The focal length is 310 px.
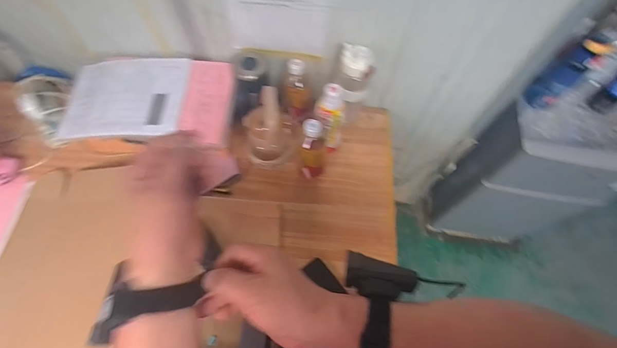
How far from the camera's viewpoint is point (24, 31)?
0.746 metres

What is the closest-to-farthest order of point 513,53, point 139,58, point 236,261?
point 236,261 → point 513,53 → point 139,58

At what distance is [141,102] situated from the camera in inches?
28.32

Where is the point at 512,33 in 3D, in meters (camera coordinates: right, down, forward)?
(0.395, -0.272, 0.606)

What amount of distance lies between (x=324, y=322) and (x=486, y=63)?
2.166 feet

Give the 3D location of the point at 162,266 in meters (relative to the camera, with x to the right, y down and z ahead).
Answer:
(-0.129, 0.082, 0.278)

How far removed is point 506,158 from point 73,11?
1.179 m

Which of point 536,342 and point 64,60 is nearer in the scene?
point 536,342

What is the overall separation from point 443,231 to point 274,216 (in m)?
1.029

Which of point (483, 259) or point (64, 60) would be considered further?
point (483, 259)

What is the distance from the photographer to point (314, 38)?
68.9cm

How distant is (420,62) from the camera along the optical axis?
72.5 cm

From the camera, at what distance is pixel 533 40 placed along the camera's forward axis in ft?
1.979

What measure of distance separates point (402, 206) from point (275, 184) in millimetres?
835

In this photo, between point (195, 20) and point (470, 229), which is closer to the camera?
point (195, 20)

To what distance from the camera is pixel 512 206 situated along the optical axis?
52.42 inches

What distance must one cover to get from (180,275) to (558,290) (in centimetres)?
151.3

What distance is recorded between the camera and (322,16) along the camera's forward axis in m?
0.649

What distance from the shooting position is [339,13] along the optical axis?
0.648 meters

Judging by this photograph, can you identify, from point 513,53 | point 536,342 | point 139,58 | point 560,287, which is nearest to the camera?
point 536,342

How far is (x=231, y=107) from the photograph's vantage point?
73.7 cm

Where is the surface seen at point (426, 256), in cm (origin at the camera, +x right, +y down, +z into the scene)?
(51.2, 35.6, 135.9)

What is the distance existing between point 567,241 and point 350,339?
142.7 cm
